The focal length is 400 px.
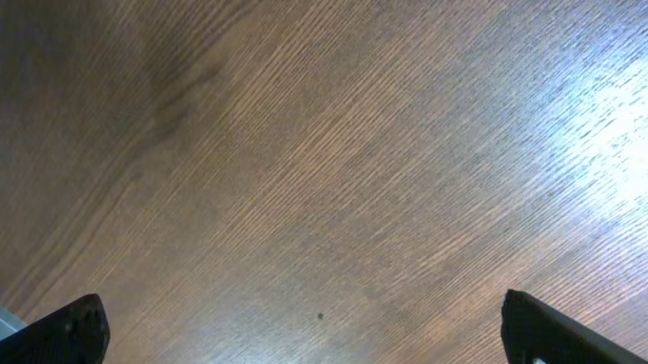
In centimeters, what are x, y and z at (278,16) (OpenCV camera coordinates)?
(-2.7, -9.6, 22.5)

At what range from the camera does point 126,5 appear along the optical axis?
232 mm

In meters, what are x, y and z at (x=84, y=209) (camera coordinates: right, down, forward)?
(-0.182, 0.021, 0.285)

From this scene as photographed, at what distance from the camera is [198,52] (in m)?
0.237

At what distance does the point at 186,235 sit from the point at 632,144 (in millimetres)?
282

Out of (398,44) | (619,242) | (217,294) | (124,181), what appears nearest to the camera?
(398,44)

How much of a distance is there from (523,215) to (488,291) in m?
0.057

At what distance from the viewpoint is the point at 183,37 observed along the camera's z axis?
9.24 inches

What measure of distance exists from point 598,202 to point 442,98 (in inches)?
4.32

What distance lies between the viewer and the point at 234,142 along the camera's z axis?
25.4 cm

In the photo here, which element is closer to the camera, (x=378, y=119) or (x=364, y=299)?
(x=378, y=119)

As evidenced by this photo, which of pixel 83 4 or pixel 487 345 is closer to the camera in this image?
pixel 83 4

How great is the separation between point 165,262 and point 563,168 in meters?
0.273

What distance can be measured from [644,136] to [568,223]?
0.200 feet

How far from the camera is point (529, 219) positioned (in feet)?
0.814

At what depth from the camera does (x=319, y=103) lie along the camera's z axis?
23.9 cm

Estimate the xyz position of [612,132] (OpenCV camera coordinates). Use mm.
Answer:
(158, -27, 226)

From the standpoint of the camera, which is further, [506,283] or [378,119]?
[506,283]

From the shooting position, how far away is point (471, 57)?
0.221 m

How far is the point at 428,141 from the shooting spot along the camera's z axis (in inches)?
9.42

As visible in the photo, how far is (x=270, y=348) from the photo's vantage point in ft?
1.003

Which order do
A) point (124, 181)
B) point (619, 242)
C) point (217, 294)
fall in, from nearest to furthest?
point (619, 242) → point (124, 181) → point (217, 294)

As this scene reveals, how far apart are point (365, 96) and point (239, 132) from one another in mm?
83
